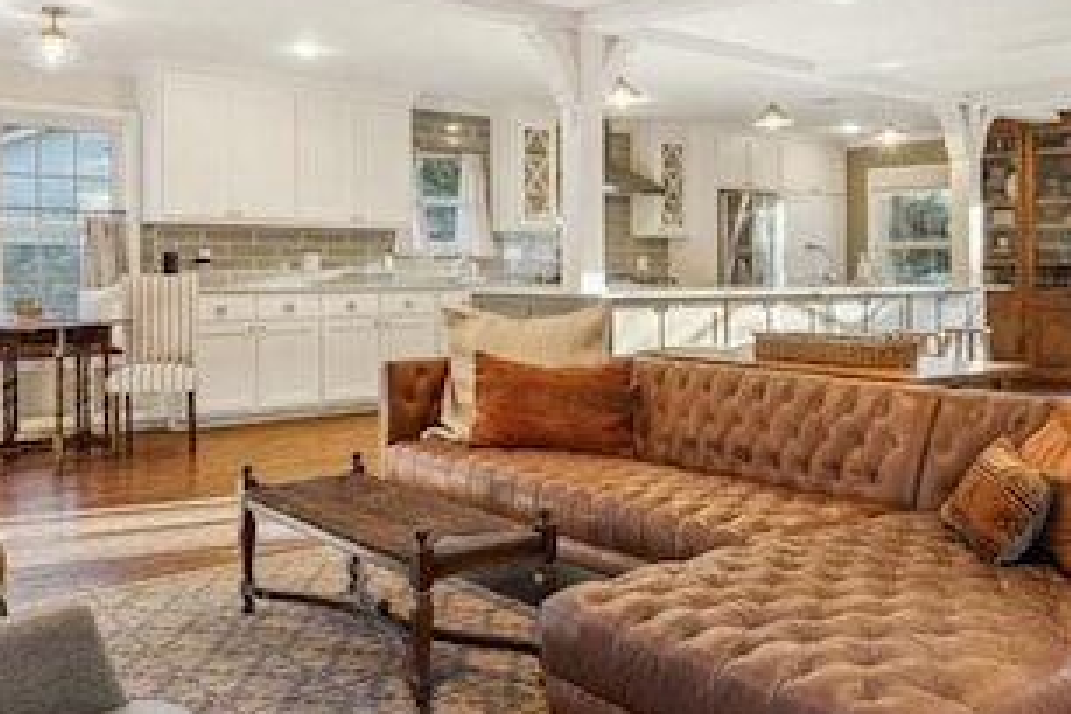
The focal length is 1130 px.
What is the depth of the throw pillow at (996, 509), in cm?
248.4
